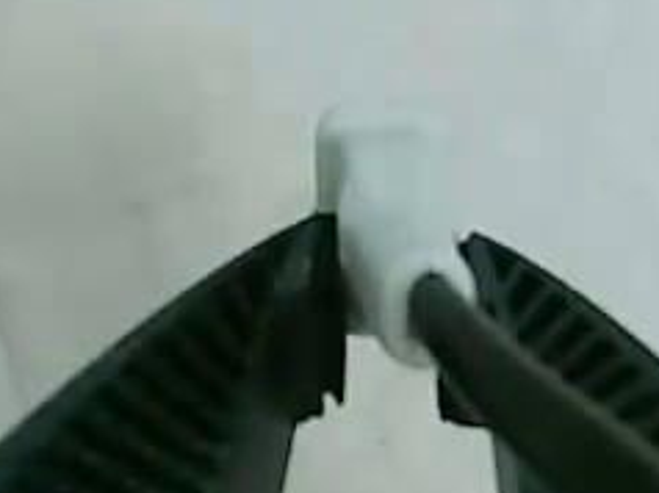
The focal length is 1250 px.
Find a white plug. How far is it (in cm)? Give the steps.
Location: (377, 175)
Opposite edges: (339, 247), (454, 225)
Size in pixels = sqrt((454 - 339)^2 + (247 - 225)^2) = 117 px
Real size: about 1.2 cm
Depth = focal length * real size / size in pixels = 1250 * 1.2 / 117 = 12.8 cm
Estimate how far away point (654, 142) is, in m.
0.212
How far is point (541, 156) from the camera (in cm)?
21.4
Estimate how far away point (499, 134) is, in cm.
21.6
